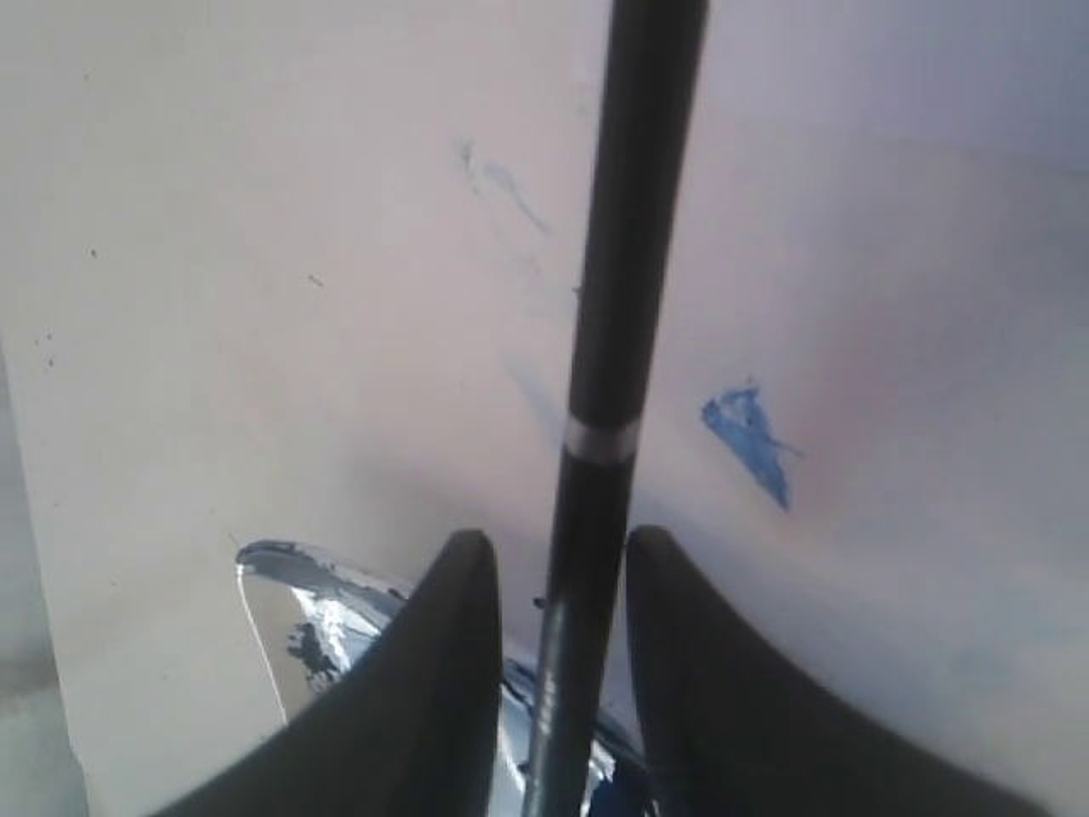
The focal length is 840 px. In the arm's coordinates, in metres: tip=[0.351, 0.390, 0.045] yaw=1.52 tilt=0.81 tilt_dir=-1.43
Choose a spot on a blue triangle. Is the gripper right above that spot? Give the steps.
Blue triangle: at (747, 439)
Going straight down, the gripper lands at: (710, 495)
Error right in the image ≈ 0.005 m
Error up in the image ≈ 0.014 m
Image right, in the arm's axes = (cos(yaw), sin(yaw)) = (cos(1.52), sin(1.52)) = (0.051, 0.999)
Image up, in the arm's axes = (-sin(yaw), cos(yaw)) = (-0.999, 0.051)
Move = error right × image right + error up × image up = 0.005 × (0.051, 0.999) + 0.014 × (-0.999, 0.051) = (-0.014, 0.006) m
New position = tip + move = (0.351, 0.390) + (-0.014, 0.006) = (0.337, 0.396) m
Distance to move = √((-0.014)² + 0.006²) = 0.015 m
Lined up (within 0.02 m)? 0.015 < 0.02, so yes
